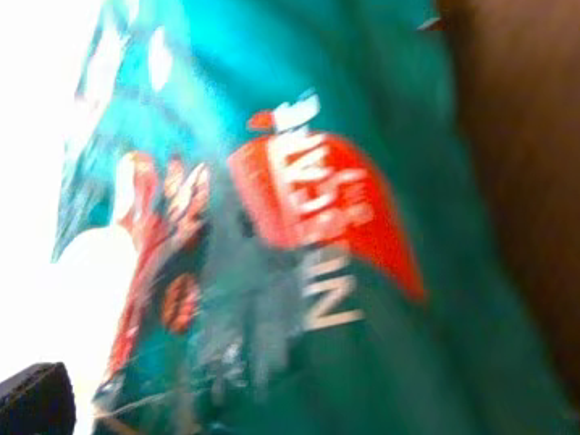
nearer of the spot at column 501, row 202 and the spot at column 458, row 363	The spot at column 458, row 363.
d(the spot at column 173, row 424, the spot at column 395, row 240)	0.053 meters.
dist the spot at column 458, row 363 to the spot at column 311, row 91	0.049 meters.
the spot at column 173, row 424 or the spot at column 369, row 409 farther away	The spot at column 173, row 424.
